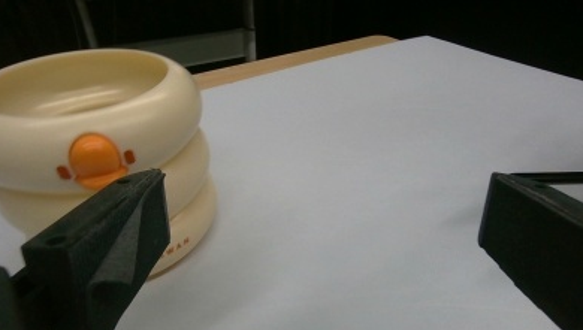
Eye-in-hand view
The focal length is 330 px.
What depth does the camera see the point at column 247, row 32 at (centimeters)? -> Approximately 169.1 centimeters.
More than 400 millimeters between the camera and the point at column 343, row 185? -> No.
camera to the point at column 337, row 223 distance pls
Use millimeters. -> Approximately 215 millimeters.
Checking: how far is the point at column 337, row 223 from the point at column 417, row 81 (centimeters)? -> Approximately 28.3 centimeters.
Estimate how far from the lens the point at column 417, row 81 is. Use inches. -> Approximately 16.4 inches.
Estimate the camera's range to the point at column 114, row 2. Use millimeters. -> Approximately 1359 millimeters.
